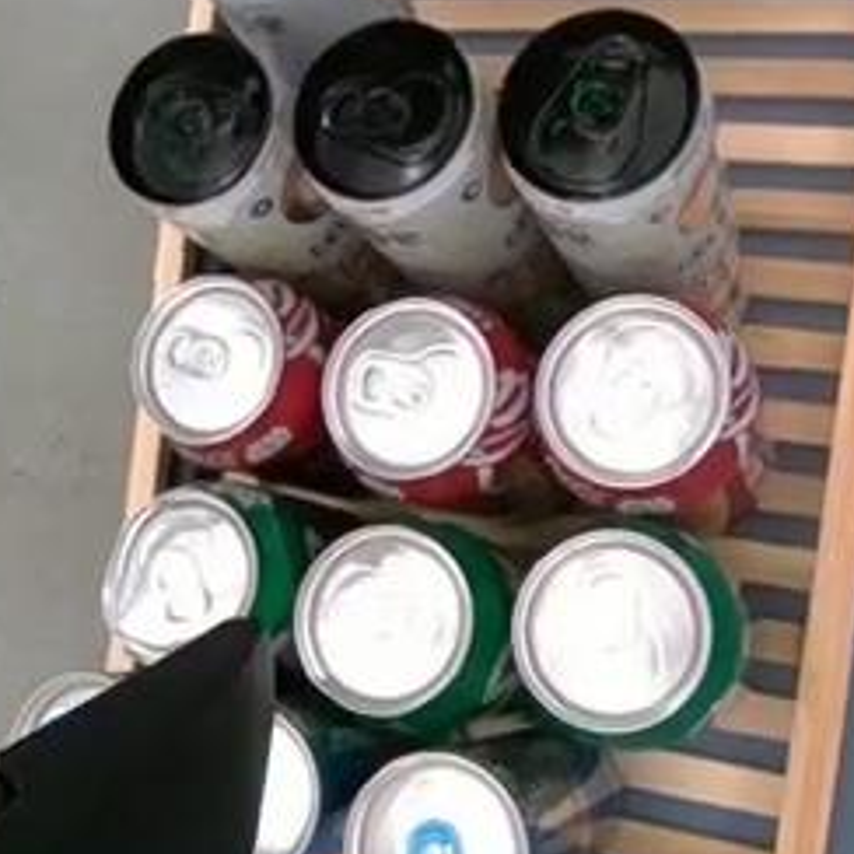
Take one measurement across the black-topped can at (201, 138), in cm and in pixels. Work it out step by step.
Physical span: about 8.5 cm
Endpoints: (147, 54), (301, 292)
Apparent span = sqrt((301 - 147)^2 + (292 - 54)^2) = 283 px
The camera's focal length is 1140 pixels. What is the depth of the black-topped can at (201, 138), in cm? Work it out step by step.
Depth = focal length * physical span / apparent span = 1140 * 8.5 / 283 = 34.2 cm
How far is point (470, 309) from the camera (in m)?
0.34
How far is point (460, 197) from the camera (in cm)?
31.6
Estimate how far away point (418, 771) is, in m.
0.29
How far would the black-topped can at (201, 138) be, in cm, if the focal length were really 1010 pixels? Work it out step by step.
Depth = focal length * physical span / apparent span = 1010 * 8.5 / 283 = 30.3 cm
